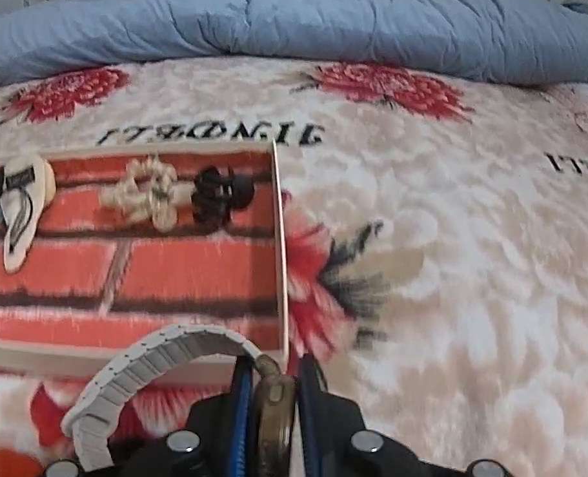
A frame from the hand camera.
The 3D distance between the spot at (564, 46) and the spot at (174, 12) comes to 80.4 cm.
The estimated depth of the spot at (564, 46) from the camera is 62.0 cm.
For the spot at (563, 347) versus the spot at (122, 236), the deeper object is the spot at (122, 236).
